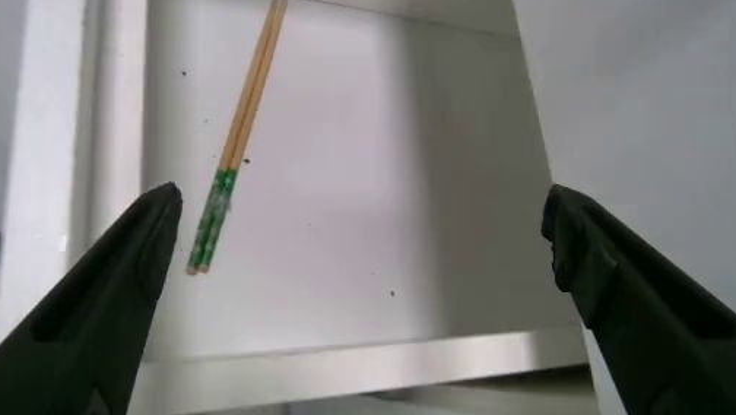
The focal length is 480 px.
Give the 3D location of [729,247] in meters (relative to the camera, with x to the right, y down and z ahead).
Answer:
(0.108, 0.012, 0.149)

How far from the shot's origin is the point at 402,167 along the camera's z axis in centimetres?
38.9

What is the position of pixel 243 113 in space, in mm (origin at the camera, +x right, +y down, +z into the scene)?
(-94, -70, 346)

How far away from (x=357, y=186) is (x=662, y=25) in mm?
231

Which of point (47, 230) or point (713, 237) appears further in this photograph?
point (713, 237)

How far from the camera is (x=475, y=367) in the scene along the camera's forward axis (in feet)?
0.70

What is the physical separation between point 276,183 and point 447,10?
221 millimetres

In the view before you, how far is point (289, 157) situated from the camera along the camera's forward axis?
0.35 meters

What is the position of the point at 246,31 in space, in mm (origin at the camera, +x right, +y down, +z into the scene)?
(-97, -139, 366)

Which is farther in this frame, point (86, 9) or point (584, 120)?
point (584, 120)

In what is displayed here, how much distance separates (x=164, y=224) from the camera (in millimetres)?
105

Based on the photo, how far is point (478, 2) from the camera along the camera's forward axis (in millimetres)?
413

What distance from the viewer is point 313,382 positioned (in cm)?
18.2

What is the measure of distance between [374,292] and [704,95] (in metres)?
0.24

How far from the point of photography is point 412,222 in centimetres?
37.8

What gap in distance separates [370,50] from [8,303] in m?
0.34

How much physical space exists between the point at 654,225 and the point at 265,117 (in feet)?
0.87

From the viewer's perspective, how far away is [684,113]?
0.16 metres

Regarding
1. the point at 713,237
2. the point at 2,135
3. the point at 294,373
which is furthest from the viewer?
the point at 2,135

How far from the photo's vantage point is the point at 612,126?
18.5 cm

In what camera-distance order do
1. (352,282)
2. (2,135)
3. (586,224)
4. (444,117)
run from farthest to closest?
(2,135)
(444,117)
(352,282)
(586,224)

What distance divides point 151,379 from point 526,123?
38.7 centimetres

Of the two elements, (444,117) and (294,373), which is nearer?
(294,373)
